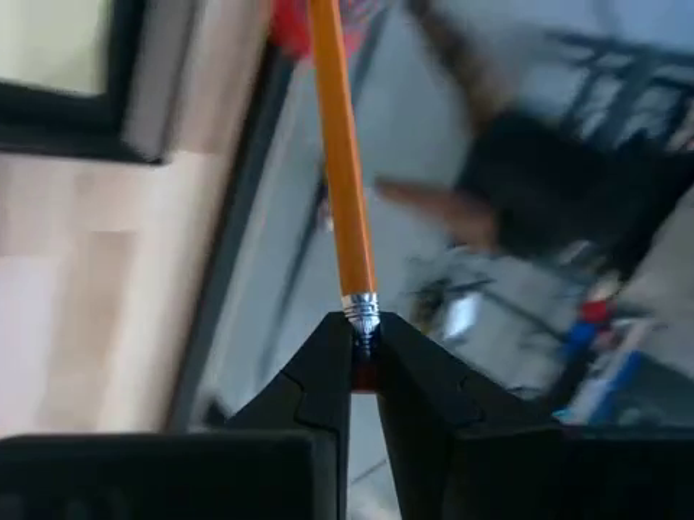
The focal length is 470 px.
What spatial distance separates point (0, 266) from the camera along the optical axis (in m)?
0.230

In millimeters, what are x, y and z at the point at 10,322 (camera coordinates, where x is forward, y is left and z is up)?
(246, 184, -34)

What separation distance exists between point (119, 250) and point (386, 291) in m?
2.279

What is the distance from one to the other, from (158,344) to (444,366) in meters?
0.302

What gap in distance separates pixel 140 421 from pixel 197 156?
0.692 ft

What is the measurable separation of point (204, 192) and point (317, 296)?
1.626 metres

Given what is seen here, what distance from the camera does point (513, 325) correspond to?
3.256 metres

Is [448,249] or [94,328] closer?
[94,328]

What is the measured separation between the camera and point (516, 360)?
3.245m

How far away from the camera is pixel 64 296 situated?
26.3 centimetres

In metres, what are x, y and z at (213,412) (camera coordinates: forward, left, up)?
(0.422, 0.122, -0.139)

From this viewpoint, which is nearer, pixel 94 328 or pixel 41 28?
pixel 41 28

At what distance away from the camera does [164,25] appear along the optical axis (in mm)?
238

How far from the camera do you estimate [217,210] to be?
1.050 feet

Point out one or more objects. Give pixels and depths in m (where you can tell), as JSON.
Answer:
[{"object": "orange pencil", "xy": [336, 159], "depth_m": 0.104}, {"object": "metal ferrule", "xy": [362, 306], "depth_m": 0.098}, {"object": "red scissors handle", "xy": [289, 22]}]

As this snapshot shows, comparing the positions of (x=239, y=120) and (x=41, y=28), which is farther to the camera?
(x=239, y=120)

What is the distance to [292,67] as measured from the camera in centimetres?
29.6

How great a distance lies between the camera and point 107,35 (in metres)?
0.219
